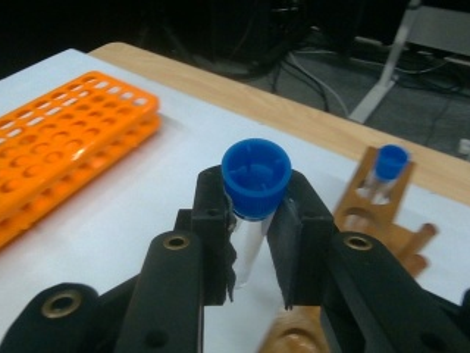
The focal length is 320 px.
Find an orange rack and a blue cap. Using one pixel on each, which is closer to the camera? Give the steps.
Orange rack: pixel (11, 169), depth: about 29.1 cm
Blue cap: pixel (392, 158), depth: about 18.0 cm
Depths: 18.0 < 29.1
Closer: blue cap
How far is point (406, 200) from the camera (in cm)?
31.6
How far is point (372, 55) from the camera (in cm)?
183.9
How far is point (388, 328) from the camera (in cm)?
4.7
